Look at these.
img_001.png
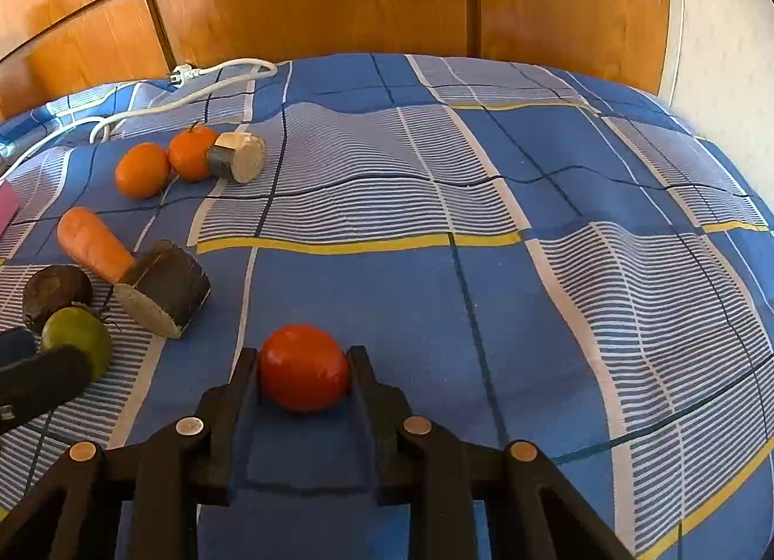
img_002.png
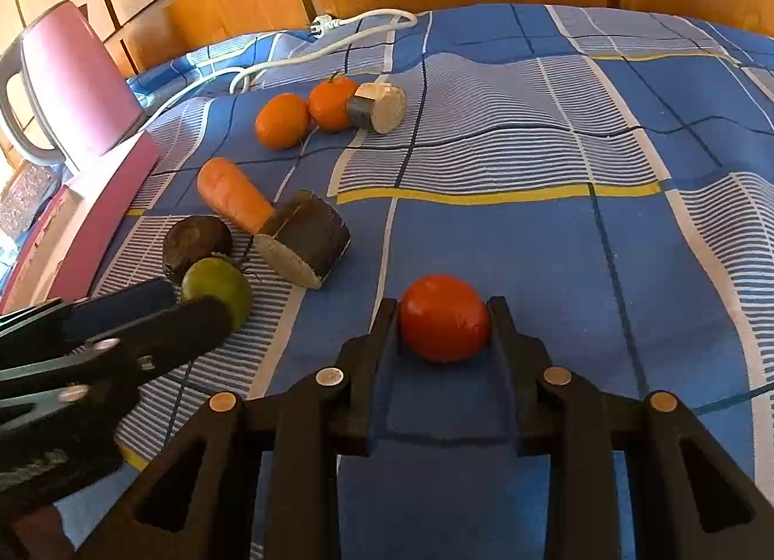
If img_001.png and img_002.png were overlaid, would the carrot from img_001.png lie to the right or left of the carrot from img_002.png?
left
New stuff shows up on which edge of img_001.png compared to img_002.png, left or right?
right
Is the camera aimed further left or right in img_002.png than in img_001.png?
left
